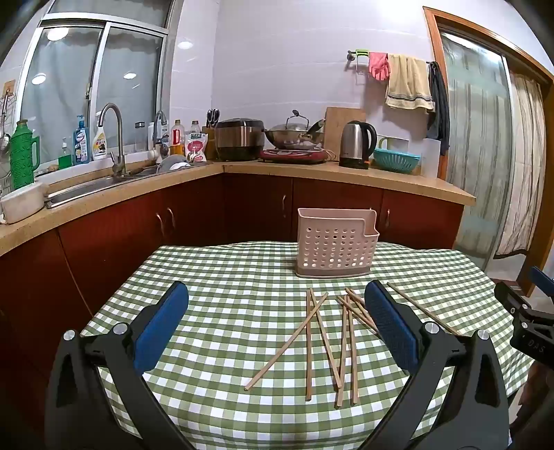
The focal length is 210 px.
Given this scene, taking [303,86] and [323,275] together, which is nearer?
[323,275]

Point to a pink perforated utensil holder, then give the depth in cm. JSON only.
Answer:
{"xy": [334, 248], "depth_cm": 45.0}

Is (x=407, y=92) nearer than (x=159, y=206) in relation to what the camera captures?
No

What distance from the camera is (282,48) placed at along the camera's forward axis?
1.171m

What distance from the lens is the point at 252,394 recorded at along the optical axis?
215mm

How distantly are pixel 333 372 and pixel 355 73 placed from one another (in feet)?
4.930

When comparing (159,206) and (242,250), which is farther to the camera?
(159,206)

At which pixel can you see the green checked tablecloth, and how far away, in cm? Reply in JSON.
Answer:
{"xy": [225, 287], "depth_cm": 43.7}

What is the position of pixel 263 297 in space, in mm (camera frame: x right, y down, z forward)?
(-28, 150, 413)

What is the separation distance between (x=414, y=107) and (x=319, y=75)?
659 millimetres

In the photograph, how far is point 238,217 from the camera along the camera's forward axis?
1.071 m

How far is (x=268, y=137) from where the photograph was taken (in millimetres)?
1070

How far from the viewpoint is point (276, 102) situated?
4.420 feet

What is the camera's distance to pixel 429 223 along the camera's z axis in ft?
2.299

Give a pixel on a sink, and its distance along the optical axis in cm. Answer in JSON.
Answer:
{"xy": [103, 180], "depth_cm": 77.4}

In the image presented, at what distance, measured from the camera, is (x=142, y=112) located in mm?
1164

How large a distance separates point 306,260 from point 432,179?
36.66 inches

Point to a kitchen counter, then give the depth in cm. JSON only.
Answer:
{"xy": [311, 170], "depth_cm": 83.0}

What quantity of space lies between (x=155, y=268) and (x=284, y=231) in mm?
620

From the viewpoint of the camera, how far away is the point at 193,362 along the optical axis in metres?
0.253

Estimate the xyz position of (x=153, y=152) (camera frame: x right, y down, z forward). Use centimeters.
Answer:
(-74.1, -42.1, 106.8)
